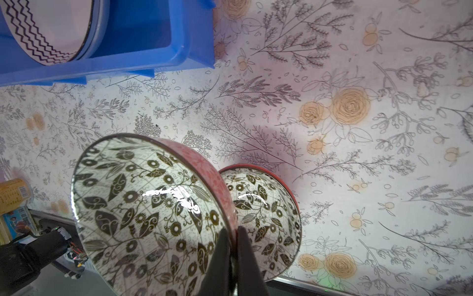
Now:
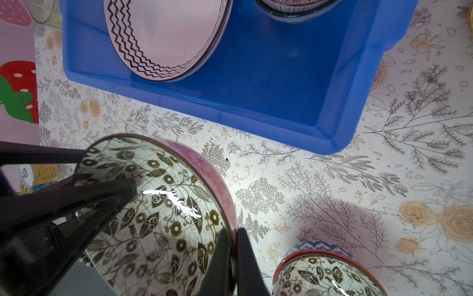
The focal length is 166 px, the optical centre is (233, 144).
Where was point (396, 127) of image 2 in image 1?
[273, 39]
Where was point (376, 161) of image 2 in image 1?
[269, 77]
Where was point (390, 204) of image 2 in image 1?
[291, 113]
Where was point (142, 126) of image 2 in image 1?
[82, 122]
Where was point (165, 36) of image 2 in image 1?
[68, 25]
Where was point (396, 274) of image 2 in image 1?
[316, 176]
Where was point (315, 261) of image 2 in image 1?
[242, 187]
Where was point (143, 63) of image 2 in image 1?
[53, 55]
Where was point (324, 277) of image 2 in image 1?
[254, 200]
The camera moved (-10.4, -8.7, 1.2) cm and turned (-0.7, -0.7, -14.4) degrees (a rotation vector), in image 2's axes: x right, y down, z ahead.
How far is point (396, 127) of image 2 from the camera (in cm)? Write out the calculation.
In image 1: (273, 39)
Lens distortion: small, but non-square pixels can throw off triangulation
Depth ≈ 18.8 cm
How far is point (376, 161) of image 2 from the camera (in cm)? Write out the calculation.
In image 1: (269, 77)
Lens distortion: small
Corrected for the turn = (269, 77) rotated by (0.7, 0.7, 14.4) degrees = (287, 86)
Shift in x = 287 - 376 = -89 px
Pixels from centre = 287 - 233 = 54 px
Depth = (focal length × move right - pixels from centre × move ahead) / shift = (166 × (-10.4) - 54 × 1.2) / (-89) = (-1726.4 - 64.8) / (-89) = -1791.2 / (-89) = 20.1 cm
